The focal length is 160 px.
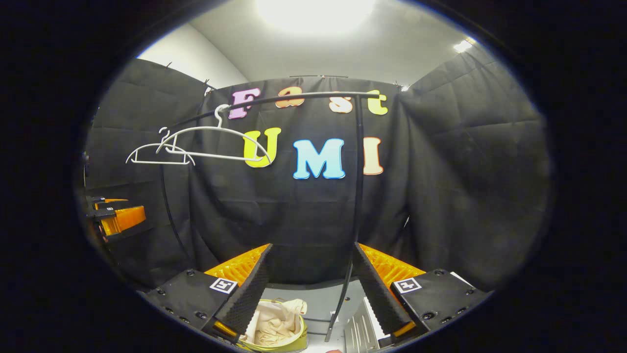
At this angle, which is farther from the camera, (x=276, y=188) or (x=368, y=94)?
(x=276, y=188)

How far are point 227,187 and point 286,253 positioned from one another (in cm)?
68.4

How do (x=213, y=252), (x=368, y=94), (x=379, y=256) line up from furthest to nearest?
(x=213, y=252) → (x=368, y=94) → (x=379, y=256)

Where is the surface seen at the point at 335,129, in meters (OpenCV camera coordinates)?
(0.143, -0.388, 1.003)

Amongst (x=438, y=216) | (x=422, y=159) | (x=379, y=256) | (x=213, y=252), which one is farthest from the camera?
(x=213, y=252)

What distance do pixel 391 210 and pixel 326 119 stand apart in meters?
0.85

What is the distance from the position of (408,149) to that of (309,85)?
928 mm

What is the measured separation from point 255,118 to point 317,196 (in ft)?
2.60

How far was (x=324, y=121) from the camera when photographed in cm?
100.9

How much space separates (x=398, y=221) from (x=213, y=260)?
1519 mm

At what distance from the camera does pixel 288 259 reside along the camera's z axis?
39.89 inches

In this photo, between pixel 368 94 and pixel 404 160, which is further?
pixel 404 160

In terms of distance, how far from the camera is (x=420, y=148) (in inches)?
31.41

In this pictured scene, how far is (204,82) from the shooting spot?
95.8 centimetres

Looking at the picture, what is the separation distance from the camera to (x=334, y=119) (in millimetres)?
1007

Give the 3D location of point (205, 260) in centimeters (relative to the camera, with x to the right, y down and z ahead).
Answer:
(-92.5, 77.4, 91.8)

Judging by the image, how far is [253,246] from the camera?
38.98 inches

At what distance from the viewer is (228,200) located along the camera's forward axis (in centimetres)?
96.6

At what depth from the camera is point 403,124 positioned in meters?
0.93

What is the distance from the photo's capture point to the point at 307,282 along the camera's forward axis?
107.0 centimetres

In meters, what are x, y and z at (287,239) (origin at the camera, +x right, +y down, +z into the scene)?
(-0.188, 0.460, 0.995)

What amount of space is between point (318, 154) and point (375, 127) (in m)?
0.46

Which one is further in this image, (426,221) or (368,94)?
(426,221)
